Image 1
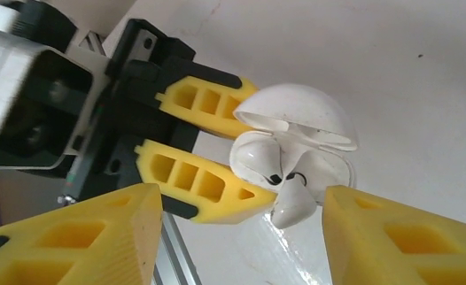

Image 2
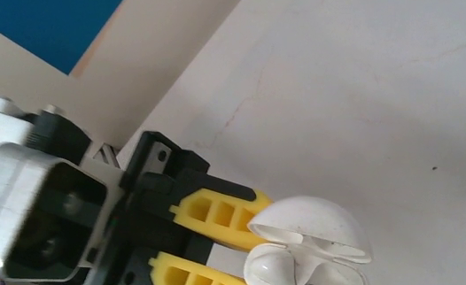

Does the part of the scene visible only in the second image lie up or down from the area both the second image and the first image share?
Up

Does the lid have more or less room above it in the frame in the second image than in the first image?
More

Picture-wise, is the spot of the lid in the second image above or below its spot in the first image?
Below

